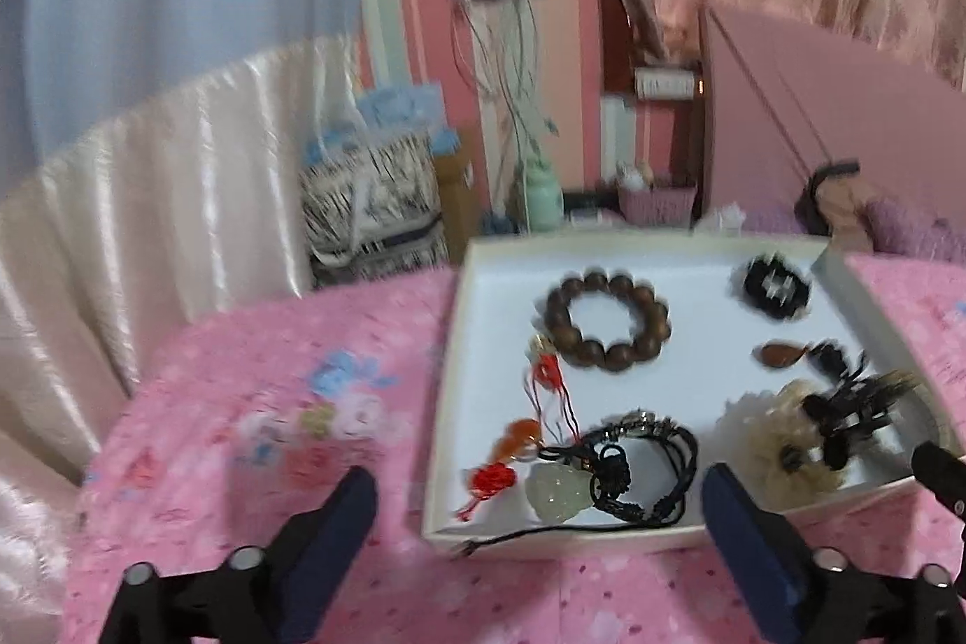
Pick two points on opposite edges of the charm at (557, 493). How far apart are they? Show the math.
Real size ≈ 3.3 cm
Opposite edges: (526, 495), (590, 491)
Size in pixels = sqrt((590 - 526)^2 + (495 - 491)^2) = 64 px
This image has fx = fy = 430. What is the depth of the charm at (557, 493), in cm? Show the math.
Distance = focal length * real size / size in pixels = 430 * 3.3 / 64 = 22.2 cm
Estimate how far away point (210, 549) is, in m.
0.181
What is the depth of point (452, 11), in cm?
72.5
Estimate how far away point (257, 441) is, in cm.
23.0
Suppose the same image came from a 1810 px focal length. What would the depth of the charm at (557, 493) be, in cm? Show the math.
Distance = focal length * real size / size in pixels = 1810 * 3.3 / 64 = 93.3 cm
